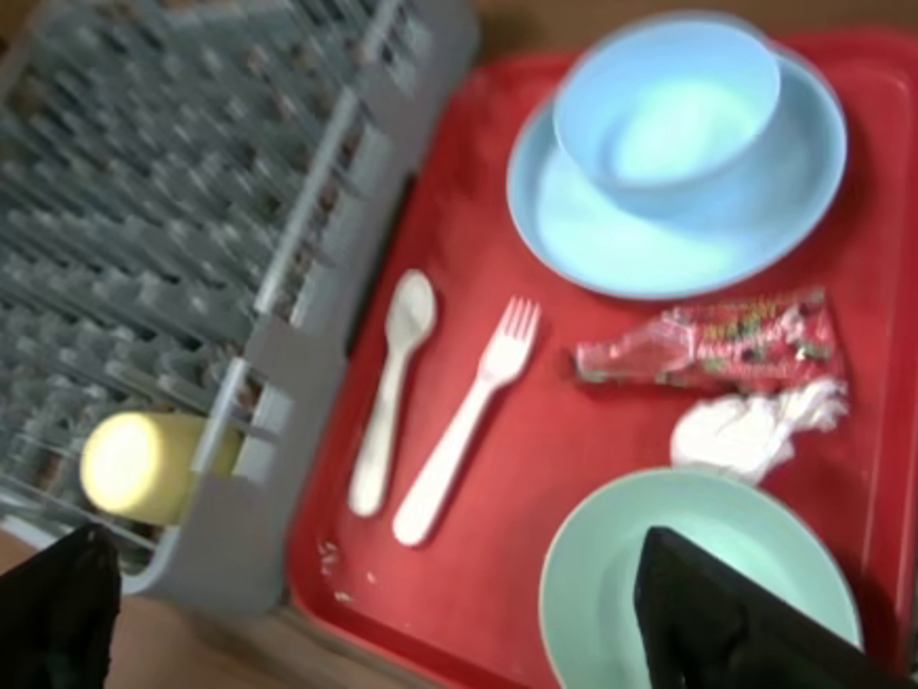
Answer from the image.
**Question:** Measure the width of the shiny red snack wrapper located at (x=748, y=345) from the image.
A. 2.4 centimeters B. 4.6 centimeters
**Answer:** B.

**Question:** the depth at the shiny red snack wrapper located at (x=748, y=345)?
A. 24.2 centimeters B. 50.6 centimeters C. 73.2 centimeters D. 35.0 centimeters
**Answer:** D.

